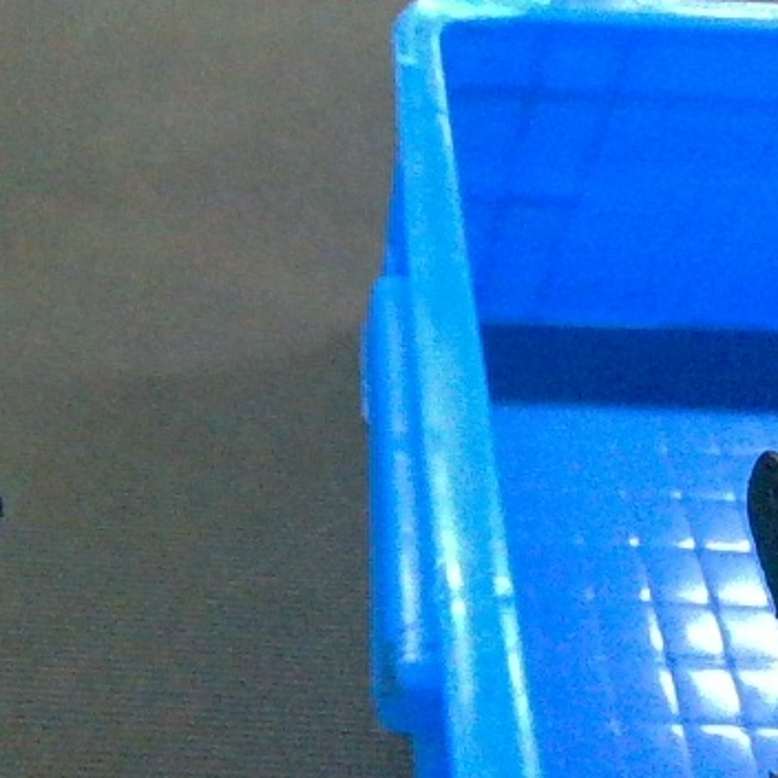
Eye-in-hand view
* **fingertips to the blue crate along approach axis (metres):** 0.244
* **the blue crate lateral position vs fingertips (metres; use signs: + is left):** -0.148
